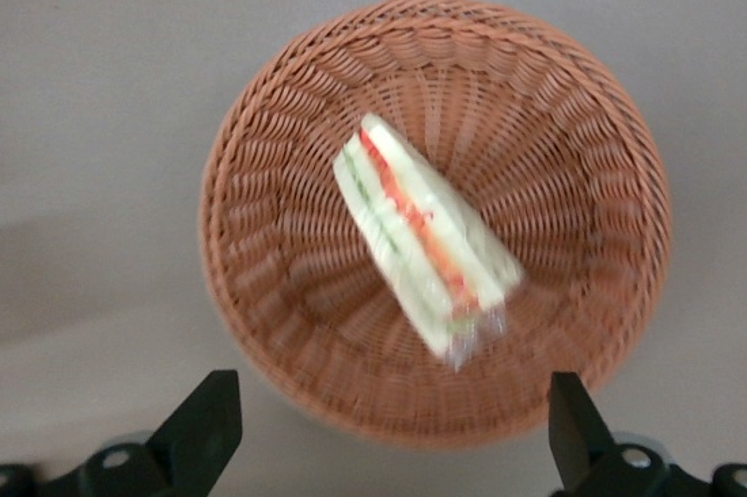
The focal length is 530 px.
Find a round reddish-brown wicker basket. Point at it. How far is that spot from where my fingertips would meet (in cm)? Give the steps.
Where the fingertips would meet: at (399, 379), depth ≈ 16.3 cm
Round reddish-brown wicker basket: at (511, 109), depth ≈ 34.7 cm
Forward = object depth - fingertip depth = 34.7 - 16.3 = 18.4 cm
Right of the fingertips ≈ 6.0 cm
Down from the fingertips ≈ -11.9 cm
Straight-line distance = √(forward² + right² + down²) = √(18.4² + 6.0² + (-11.9)²) = 22.7 cm
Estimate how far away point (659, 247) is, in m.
0.32
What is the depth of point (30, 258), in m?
0.39
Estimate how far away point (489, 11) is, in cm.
29.1
